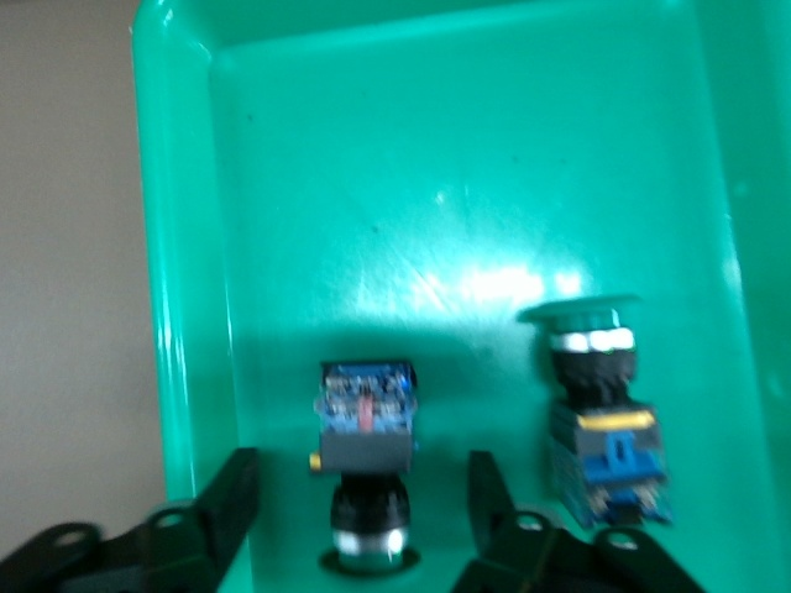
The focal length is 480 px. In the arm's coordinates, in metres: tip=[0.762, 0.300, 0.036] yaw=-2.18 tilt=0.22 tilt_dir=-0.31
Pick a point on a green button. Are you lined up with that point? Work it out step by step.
Green button: pixel (366, 451)
Where the gripper would land: (369, 466)
Gap right in the image: about -0.001 m
Gap up in the image: about 0.005 m
Image right, in the arm's axes = (cos(yaw), sin(yaw)) = (cos(-2.18), sin(-2.18)) = (-0.572, -0.820)
Image up, in the arm's axes = (-sin(yaw), cos(yaw)) = (0.820, -0.572)
Move = gap right * image right + gap up * image up = -0.001 * (-0.572, -0.820) + 0.005 * (0.820, -0.572) = (0.005, -0.002) m
Goal = tip + move = (0.762, 0.300) + (0.005, -0.002) = (0.767, 0.298) m
Distance to move = sqrt(0.005^2 + (-0.002)^2) = 0.005 m
Lined up (within 0.02 m)? 0.005 < 0.02, so yes
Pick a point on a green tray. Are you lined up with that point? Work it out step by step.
Green tray: pixel (469, 150)
Where the gripper would land: (369, 466)
Gap right in the image: about 0.041 m
Gap up in the image: about 0.126 m
Image right, in the arm's axes = (cos(yaw), sin(yaw)) = (cos(-2.18), sin(-2.18)) = (-0.572, -0.820)
Image up, in the arm's axes = (-sin(yaw), cos(yaw)) = (0.820, -0.572)
Move = gap right * image right + gap up * image up = 0.041 * (-0.572, -0.820) + 0.126 * (0.820, -0.572) = (0.080, -0.106) m
Goal = tip + move = (0.762, 0.300) + (0.080, -0.106) = (0.842, 0.194) m
Distance to move = sqrt(0.080^2 + (-0.106)^2) = 0.133 m
Lined up (within 0.02 m)? 0.133 >= 0.02, so no
